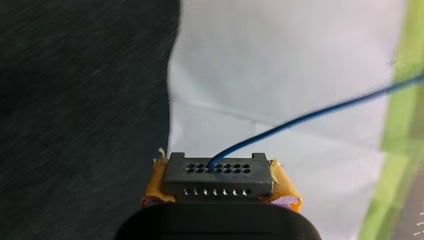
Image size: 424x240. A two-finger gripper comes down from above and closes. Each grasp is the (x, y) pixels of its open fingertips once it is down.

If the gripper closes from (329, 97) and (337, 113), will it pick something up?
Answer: Yes

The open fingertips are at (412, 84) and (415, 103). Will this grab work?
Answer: No

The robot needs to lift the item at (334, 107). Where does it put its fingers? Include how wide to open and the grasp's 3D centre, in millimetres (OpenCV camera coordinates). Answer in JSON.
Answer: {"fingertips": [[328, 96], [335, 116]], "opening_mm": 29, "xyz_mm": [159, -29, 405]}

